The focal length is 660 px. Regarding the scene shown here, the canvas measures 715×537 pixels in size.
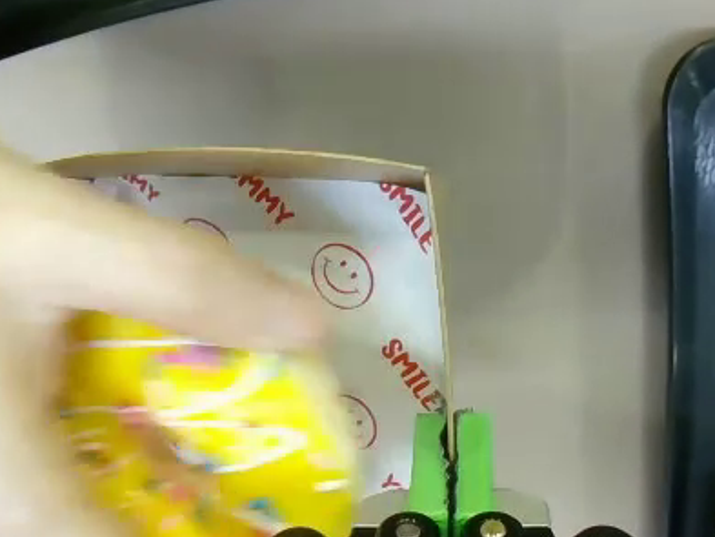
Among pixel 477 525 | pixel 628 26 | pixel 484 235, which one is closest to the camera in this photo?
pixel 477 525

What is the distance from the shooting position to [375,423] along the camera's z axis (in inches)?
6.44

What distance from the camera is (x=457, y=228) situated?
12.11 inches

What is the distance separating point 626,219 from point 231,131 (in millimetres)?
195

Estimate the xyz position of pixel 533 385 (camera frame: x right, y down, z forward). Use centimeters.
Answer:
(8.8, 5.9, 32.1)

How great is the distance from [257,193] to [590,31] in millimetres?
185

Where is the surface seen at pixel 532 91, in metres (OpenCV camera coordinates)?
(0.077, -0.080, 0.281)

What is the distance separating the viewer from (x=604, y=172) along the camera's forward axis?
28.2cm

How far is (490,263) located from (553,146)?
6.3cm

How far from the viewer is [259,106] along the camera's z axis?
0.32 m

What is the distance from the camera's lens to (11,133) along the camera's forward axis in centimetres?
35.8

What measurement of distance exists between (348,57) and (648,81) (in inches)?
5.42

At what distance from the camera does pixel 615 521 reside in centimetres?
33.3

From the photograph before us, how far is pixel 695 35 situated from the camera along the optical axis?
0.832 feet

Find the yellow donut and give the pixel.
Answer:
(211, 454)

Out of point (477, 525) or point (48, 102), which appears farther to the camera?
point (48, 102)

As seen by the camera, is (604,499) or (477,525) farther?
(604,499)

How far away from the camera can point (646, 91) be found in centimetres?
26.7
